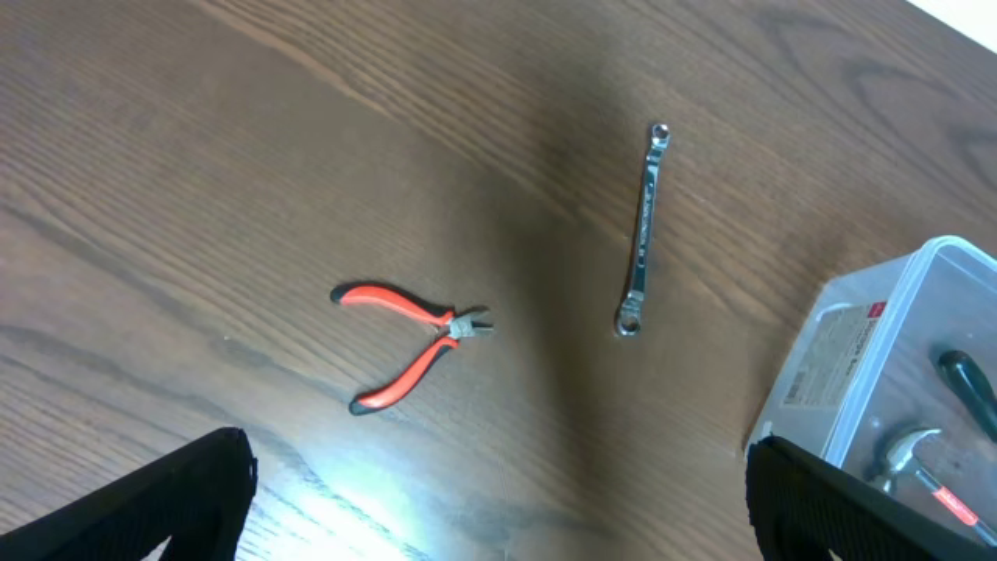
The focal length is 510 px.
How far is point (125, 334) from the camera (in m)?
0.325
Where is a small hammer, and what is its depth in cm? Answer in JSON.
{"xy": [901, 465], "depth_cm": 36.8}
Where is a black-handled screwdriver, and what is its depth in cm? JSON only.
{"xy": [963, 376], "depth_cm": 38.2}
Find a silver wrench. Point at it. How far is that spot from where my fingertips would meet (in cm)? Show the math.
Where the fingertips would meet: at (496, 460), depth ~ 9.5 cm
Silver wrench: at (628, 314), depth ~ 37.0 cm
Ahead = object depth - fingertip depth = 37.0 - 9.5 = 27.5 cm
Right of the fingertips ~ 9.3 cm
Down from the fingertips ~ -1.0 cm
Straight-line distance = sqrt(ahead**2 + right**2 + down**2) = sqrt(27.5**2 + 9.3**2 + (-1.0)**2) = 29.0 cm
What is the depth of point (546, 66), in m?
0.399
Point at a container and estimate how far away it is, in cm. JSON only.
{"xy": [860, 390], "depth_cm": 28.0}
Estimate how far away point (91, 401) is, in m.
0.315
